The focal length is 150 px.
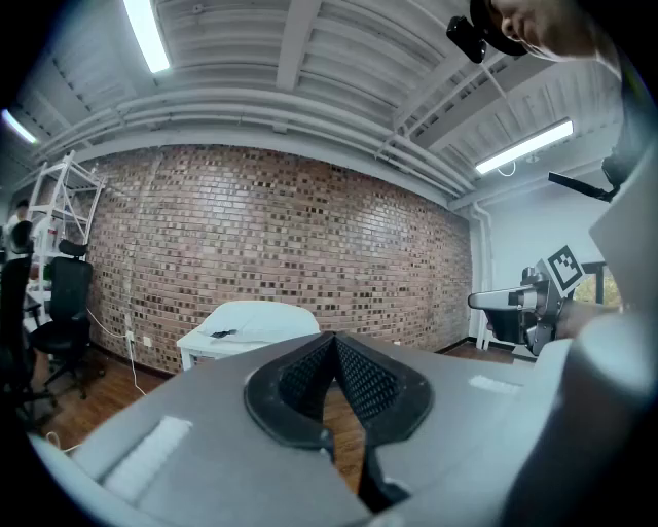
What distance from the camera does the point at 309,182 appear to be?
4.772 ft

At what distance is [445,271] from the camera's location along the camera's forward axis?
2.040 m

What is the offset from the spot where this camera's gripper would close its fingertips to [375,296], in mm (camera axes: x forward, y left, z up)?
(1468, -471, -341)

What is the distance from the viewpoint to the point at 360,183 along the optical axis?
5.420 ft

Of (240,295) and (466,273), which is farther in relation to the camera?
(466,273)

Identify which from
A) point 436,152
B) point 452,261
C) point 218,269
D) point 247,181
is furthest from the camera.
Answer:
point 452,261

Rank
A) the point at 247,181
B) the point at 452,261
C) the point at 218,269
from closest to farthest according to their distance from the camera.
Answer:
the point at 218,269 → the point at 247,181 → the point at 452,261

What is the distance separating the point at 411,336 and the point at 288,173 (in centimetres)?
234.5

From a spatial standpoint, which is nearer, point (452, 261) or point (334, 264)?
point (334, 264)

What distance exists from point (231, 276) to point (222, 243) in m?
0.292

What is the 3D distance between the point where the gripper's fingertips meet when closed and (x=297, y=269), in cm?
127.3

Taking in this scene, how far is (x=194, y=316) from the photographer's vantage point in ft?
3.321

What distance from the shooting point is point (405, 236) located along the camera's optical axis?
5.906ft

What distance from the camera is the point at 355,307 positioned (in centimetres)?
149.0

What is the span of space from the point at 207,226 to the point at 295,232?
790mm

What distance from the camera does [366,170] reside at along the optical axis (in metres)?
1.696

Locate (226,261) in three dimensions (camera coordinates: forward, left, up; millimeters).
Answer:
(1152, 868, -19)

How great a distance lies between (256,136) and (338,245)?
4.838ft

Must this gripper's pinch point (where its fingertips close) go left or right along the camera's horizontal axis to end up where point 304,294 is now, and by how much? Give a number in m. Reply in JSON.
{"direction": "left", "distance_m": 0.237}

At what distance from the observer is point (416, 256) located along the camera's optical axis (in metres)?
1.835

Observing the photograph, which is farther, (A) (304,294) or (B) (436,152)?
(B) (436,152)

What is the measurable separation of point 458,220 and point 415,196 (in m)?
1.205

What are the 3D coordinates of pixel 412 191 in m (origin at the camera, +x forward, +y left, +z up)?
(1.938, -1.163, 0.961)

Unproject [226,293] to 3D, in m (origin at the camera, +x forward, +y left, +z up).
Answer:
(1.130, 0.863, -0.284)

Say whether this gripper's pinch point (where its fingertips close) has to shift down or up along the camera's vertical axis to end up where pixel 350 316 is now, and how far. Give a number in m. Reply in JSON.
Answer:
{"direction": "down", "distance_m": 0.506}

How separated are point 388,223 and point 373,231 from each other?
24.0 centimetres

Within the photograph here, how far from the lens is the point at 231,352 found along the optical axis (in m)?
0.617
